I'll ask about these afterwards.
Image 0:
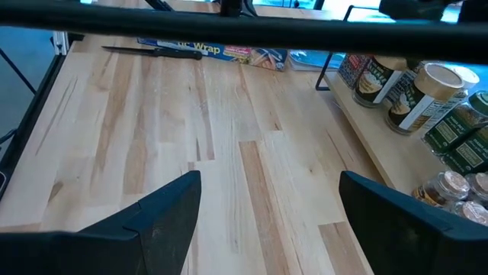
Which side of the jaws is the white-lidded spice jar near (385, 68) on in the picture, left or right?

right

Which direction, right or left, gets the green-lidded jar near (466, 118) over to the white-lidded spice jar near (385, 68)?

left

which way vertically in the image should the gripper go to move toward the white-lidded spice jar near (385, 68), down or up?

up

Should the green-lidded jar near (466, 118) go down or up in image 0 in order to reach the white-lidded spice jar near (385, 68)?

up

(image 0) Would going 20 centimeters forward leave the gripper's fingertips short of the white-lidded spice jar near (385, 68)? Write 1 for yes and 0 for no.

1

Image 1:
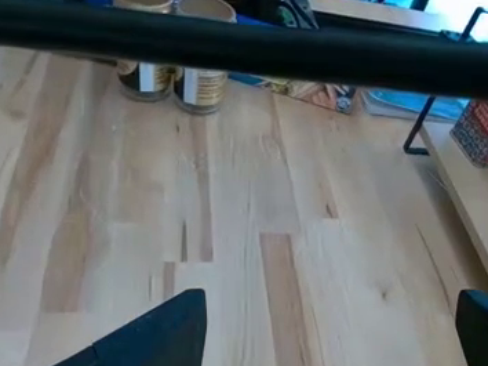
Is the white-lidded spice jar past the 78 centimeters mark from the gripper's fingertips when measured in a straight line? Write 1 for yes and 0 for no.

0

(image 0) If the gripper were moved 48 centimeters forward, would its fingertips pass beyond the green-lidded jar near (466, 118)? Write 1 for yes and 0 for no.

1

